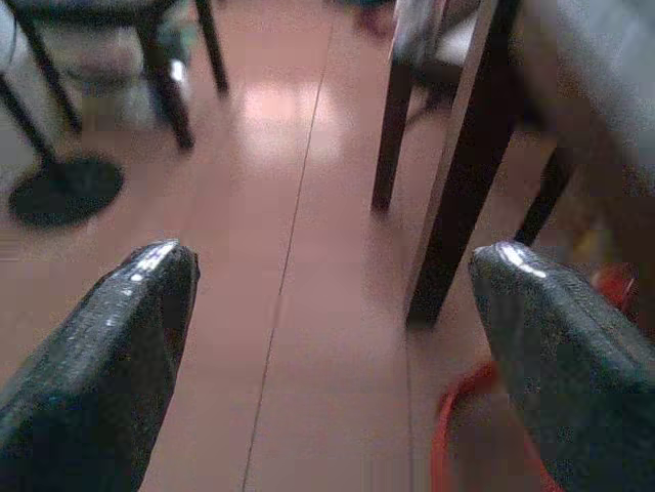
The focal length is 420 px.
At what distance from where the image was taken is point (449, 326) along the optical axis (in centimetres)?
91.5

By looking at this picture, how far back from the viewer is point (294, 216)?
111.5 centimetres

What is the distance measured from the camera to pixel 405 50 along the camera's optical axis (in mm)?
810

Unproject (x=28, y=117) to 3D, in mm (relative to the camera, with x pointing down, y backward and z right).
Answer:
(-288, -962, -696)

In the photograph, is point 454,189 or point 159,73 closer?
point 454,189

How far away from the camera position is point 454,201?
23.69 inches

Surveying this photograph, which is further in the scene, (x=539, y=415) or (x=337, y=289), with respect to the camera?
(x=337, y=289)

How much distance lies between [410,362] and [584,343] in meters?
0.854

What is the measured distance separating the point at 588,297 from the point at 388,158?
0.956 metres

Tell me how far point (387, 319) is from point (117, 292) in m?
0.887

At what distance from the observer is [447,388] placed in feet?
2.741

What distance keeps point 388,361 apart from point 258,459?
1.035 ft

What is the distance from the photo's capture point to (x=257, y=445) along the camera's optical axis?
2.549 feet

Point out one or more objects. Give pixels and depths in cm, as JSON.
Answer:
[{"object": "table leg", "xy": [461, 175], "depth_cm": 56.6}]

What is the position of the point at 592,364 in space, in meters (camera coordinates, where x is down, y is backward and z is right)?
(0.018, -0.061, 0.039)

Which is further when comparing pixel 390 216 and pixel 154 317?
pixel 390 216

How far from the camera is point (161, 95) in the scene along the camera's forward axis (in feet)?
3.694

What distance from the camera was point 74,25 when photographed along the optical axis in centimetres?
102.3
